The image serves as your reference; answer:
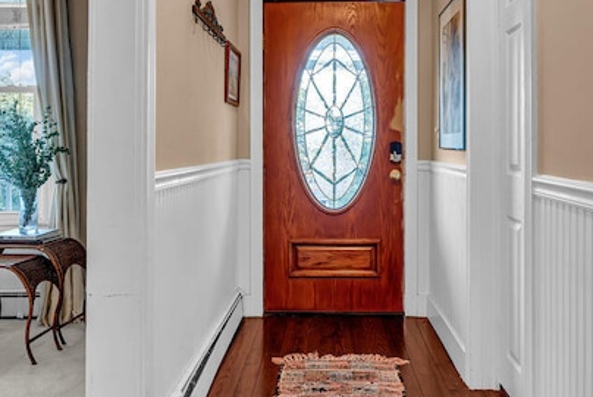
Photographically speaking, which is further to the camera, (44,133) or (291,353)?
(44,133)

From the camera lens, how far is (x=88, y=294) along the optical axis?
178cm

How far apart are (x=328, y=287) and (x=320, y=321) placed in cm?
22

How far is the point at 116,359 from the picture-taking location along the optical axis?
1.77 metres

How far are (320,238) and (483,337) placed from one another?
4.46ft

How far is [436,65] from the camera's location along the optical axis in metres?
3.28

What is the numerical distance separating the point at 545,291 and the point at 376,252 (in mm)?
2052

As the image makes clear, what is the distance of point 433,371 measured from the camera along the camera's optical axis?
106 inches

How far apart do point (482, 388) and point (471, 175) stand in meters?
0.90

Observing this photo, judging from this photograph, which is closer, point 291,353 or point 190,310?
point 190,310

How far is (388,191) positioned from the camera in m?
3.55

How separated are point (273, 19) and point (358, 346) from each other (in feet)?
6.47

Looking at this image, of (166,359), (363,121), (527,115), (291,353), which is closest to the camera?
(527,115)

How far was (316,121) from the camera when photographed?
11.7 ft

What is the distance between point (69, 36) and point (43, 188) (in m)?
0.97

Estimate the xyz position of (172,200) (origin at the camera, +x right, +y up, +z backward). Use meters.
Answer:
(-0.43, 0.00, -2.05)

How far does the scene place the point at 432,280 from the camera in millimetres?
3418

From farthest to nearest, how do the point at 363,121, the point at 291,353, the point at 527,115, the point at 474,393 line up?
the point at 363,121 > the point at 291,353 > the point at 474,393 > the point at 527,115

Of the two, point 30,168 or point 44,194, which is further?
point 44,194

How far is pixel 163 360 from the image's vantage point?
1.97 m

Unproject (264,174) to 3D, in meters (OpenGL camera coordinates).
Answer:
(-0.19, 0.15, -3.61)

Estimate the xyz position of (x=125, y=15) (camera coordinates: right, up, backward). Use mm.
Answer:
(-494, 532, -1688)

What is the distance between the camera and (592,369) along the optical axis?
1275 millimetres
